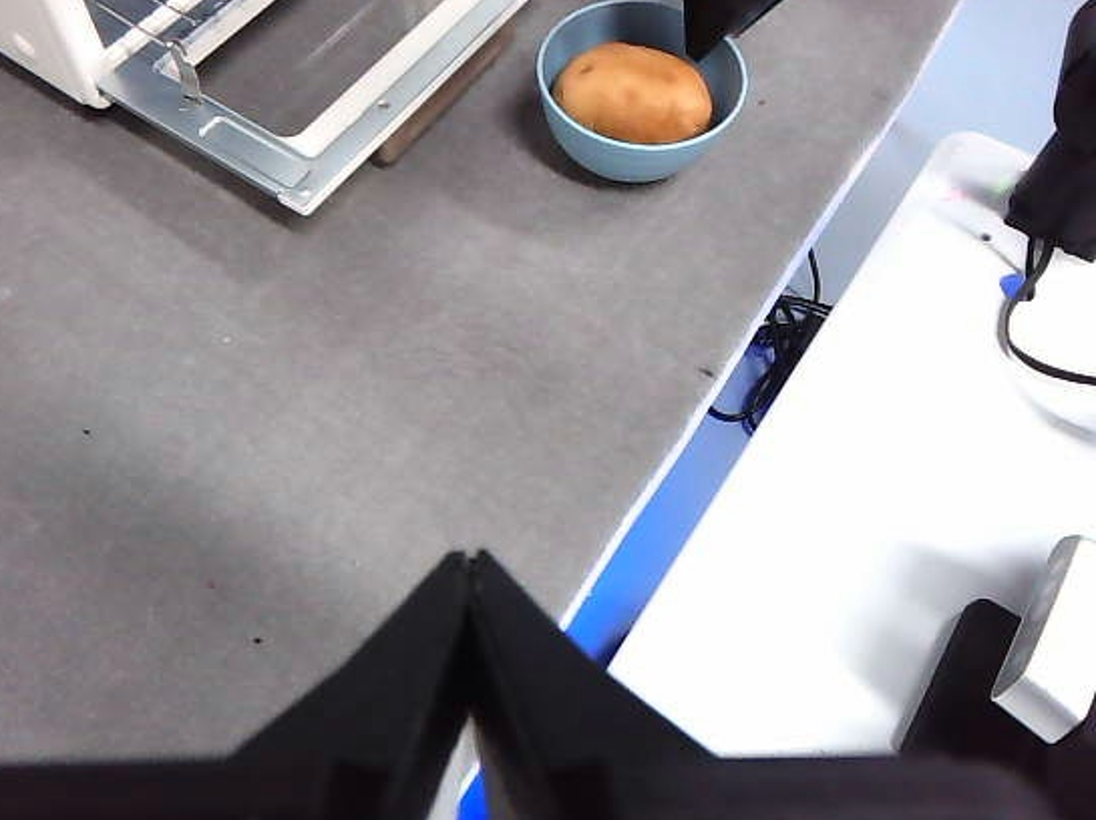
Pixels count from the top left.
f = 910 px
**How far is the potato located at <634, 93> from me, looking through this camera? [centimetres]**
51.4 centimetres

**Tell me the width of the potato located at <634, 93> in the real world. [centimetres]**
5.4 centimetres

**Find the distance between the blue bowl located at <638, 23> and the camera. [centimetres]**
55.6 centimetres

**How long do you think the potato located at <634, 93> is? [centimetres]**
9.0 centimetres

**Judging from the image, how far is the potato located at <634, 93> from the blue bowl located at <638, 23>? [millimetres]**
71 millimetres

